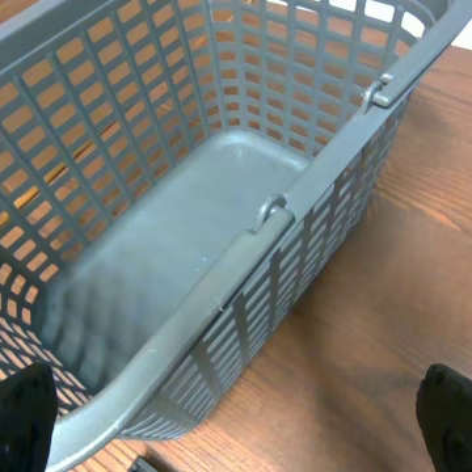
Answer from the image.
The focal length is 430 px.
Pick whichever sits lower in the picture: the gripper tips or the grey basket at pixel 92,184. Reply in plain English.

The gripper tips are lower in the picture.

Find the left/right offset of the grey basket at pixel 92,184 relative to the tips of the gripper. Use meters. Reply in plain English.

Compared with the fingertips, the grey basket at pixel 92,184 sits off to the side by 0.152 m to the left.

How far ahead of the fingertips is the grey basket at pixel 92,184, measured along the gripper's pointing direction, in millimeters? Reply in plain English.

Looking down the gripper's axis, the fingertips are behind the grey basket at pixel 92,184 by 363 mm.

